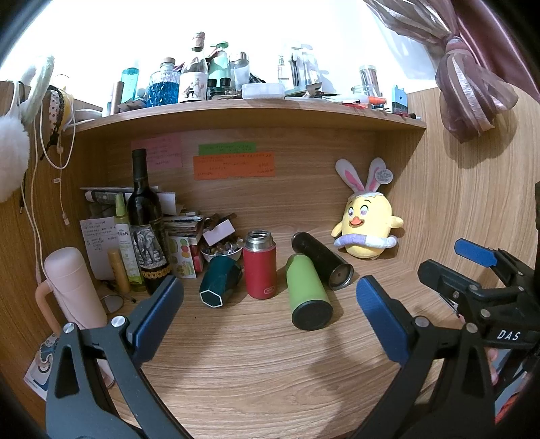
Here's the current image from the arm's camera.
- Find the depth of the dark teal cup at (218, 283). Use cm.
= 34.6
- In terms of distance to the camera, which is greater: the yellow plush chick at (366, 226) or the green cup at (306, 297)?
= yellow plush chick
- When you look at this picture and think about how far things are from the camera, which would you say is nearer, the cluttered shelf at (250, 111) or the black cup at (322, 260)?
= cluttered shelf
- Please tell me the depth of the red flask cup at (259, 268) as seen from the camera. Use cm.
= 35.5
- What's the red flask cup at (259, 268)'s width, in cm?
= 5.8
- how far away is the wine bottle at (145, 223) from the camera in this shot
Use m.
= 0.318
